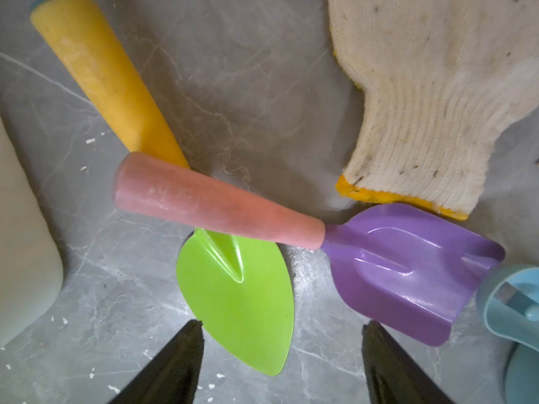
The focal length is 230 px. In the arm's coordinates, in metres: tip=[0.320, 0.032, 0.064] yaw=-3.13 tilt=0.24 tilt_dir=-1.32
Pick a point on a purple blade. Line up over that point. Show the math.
Purple blade: at (410, 265)
Going straight down, the gripper lands at: (281, 268)
Offset right in the image ≈ 0.078 m
Offset up in the image ≈ 0.005 m
Image right, in the arm's axes = (cos(yaw), sin(yaw)) = (cos(-3.13), sin(-3.13)) = (-1.000, -0.012)
Image up, in the arm's axes = (-sin(yaw), cos(yaw)) = (0.012, -1.000)
Move = offset right · image right + offset up · image up = 0.078 · (-1.000, -0.012) + 0.005 · (0.012, -1.000) = (-0.078, -0.006) m
Goal = tip + move = (0.320, 0.032) + (-0.078, -0.006) = (0.242, 0.026) m
Distance to move = √((-0.078)² + (-0.006)²) = 0.078 m
Lined up before moving (within 0.02 m)? 0.078 ≥ 0.02, so no
